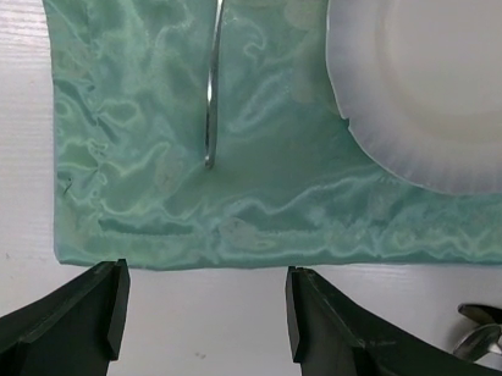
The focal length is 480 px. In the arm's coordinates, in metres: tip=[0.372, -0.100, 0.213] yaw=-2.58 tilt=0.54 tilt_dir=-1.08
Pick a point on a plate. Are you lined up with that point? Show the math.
Plate: pixel (480, 47)
Spot straight below the gripper: (205, 151)
Error right in the image ~ 0.174 m
Error up in the image ~ 0.069 m
Image right, in the arm's axes = (cos(yaw), sin(yaw)) = (cos(-2.58), sin(-2.58)) = (-0.846, -0.533)
Image up, in the arm's axes = (-sin(yaw), cos(yaw)) = (0.533, -0.846)
Move = error right * image right + error up * image up = 0.174 * (-0.846, -0.533) + 0.069 * (0.533, -0.846) = (-0.110, -0.151) m
Target = tip + move = (0.372, -0.100) + (-0.110, -0.151) = (0.262, -0.251) m
Length of the move = sqrt((-0.110)**2 + (-0.151)**2) = 0.187 m
Lined up (within 0.02 m)? 0.187 >= 0.02, so no
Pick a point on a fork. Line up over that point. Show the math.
Fork: pixel (213, 83)
Spot straight below the gripper: (205, 151)
Error right in the image ~ 0.005 m
Error up in the image ~ 0.045 m
Image right, in the arm's axes = (cos(yaw), sin(yaw)) = (cos(-2.58), sin(-2.58)) = (-0.846, -0.533)
Image up, in the arm's axes = (-sin(yaw), cos(yaw)) = (0.533, -0.846)
Move = error right * image right + error up * image up = 0.005 * (-0.846, -0.533) + 0.045 * (0.533, -0.846) = (0.020, -0.041) m
Target = tip + move = (0.372, -0.100) + (0.020, -0.041) = (0.392, -0.141) m
Length of the move = sqrt(0.020**2 + (-0.041)**2) = 0.046 m
Already lined up (within 0.02 m)? 0.046 >= 0.02, so no
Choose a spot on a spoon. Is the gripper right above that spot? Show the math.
Spoon: pixel (491, 331)
Spot straight below the gripper: (205, 151)
Error right in the image ~ 0.234 m
Error up in the image ~ -0.152 m
Image right, in the arm's axes = (cos(yaw), sin(yaw)) = (cos(-2.58), sin(-2.58)) = (-0.846, -0.533)
Image up, in the arm's axes = (-sin(yaw), cos(yaw)) = (0.533, -0.846)
Move = error right * image right + error up * image up = 0.234 * (-0.846, -0.533) + (-0.152) * (0.533, -0.846) = (-0.279, 0.004) m
Target = tip + move = (0.372, -0.100) + (-0.279, 0.004) = (0.093, -0.096) m
Length of the move = sqrt((-0.279)**2 + 0.004**2) = 0.279 m
Lined up (within 0.02 m)? 0.279 >= 0.02, so no
